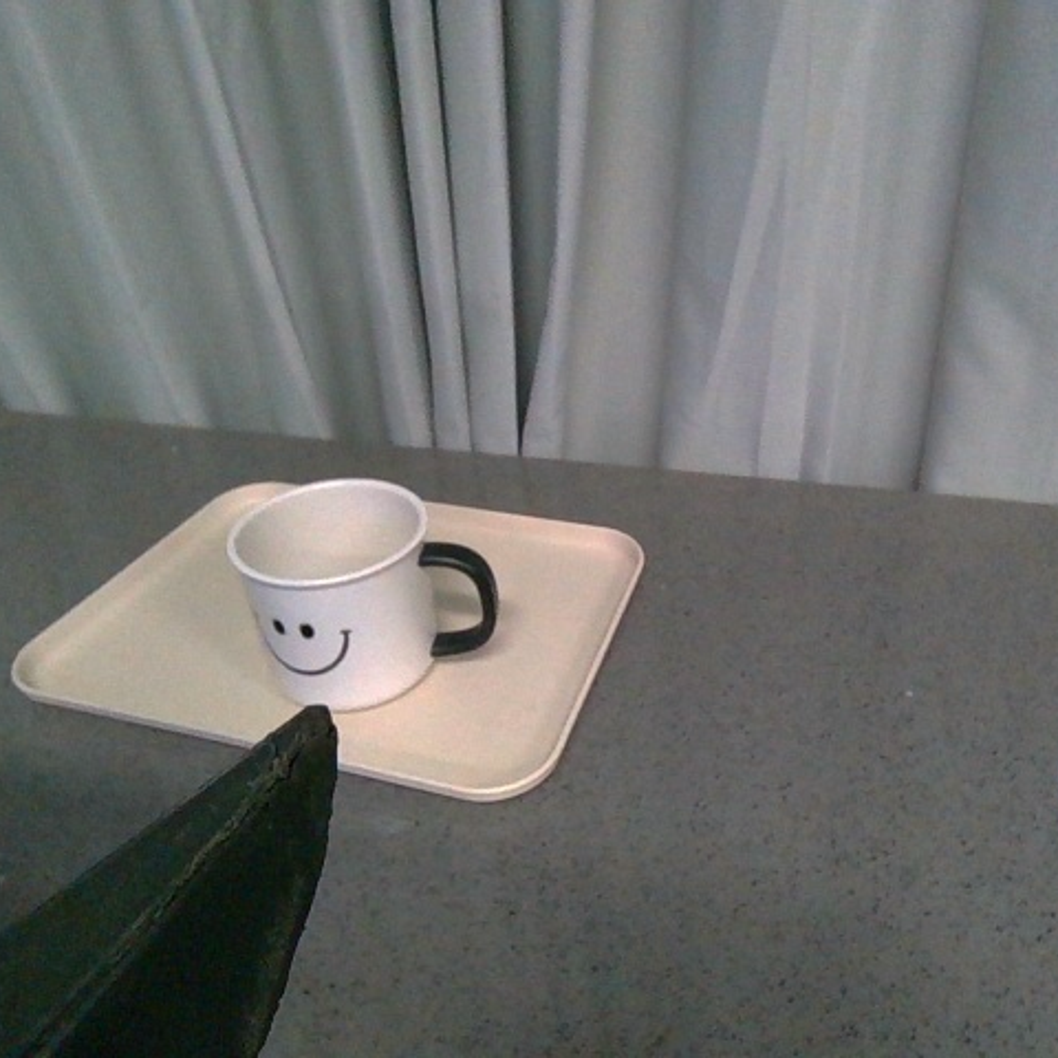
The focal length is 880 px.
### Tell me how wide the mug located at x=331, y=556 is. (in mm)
It's about 103 mm across.

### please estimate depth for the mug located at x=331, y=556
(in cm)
46.7 cm, roughly.

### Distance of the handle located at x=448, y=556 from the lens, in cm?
I'd estimate 43.1 cm.

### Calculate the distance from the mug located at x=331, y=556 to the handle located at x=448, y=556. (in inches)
Best guess: 3.1 in.

